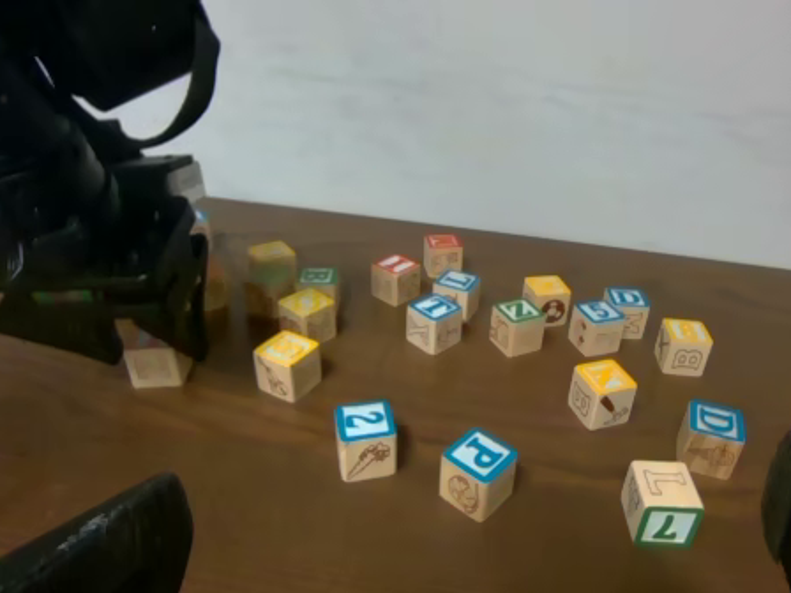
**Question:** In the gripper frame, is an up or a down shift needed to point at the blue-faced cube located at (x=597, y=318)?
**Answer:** Down

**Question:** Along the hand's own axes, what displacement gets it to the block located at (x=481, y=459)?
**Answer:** Right by 0.3 cm, down by 11.8 cm, forward by 16.4 cm

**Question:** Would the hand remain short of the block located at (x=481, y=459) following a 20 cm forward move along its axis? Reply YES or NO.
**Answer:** NO

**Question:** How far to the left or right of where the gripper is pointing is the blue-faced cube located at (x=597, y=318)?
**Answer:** Right by 9.0 cm

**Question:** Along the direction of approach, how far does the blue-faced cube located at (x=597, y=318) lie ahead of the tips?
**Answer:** 31.4 cm

